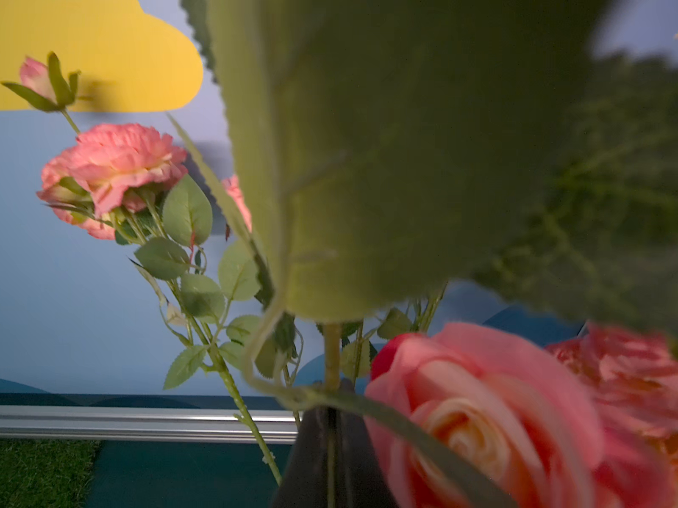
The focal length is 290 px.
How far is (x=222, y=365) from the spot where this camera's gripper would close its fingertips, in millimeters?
163

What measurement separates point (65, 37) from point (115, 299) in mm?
285

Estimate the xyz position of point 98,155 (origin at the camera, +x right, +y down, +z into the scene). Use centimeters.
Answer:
(-15.7, -6.0, 17.5)

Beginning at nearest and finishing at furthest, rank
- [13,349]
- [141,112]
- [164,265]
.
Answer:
[164,265], [141,112], [13,349]

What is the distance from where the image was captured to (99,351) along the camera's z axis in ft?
1.419

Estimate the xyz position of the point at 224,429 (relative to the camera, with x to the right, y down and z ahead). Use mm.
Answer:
(-174, 247, 433)

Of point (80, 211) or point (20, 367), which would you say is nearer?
point (80, 211)

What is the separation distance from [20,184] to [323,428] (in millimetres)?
411

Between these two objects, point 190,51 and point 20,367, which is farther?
point 20,367

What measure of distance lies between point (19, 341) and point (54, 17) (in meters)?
0.458

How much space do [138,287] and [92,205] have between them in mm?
170

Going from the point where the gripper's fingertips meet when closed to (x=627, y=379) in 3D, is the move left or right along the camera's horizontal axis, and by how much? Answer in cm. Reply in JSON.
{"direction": "right", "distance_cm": 12.4}

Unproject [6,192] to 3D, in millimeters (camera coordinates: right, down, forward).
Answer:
(-363, -62, 288)

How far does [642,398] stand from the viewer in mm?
127

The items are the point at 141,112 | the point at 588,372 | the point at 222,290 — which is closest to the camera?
the point at 588,372

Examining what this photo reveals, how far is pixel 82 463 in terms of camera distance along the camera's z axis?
0.455 meters

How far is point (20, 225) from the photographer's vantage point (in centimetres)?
31.0

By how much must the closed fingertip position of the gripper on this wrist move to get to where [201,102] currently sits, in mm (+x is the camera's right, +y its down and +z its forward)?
(-125, -176, 151)

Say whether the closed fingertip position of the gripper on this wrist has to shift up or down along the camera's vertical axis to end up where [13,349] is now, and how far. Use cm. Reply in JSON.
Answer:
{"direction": "down", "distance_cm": 9.6}

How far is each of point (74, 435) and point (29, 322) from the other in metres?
0.176

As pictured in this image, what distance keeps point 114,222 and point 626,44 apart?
41.7 cm

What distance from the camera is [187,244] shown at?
210 millimetres

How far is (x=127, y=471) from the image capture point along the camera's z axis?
45.7 cm

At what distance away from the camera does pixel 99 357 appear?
1.438 ft

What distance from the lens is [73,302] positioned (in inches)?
14.90

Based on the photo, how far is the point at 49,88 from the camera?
0.630 feet

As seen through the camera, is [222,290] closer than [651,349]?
No
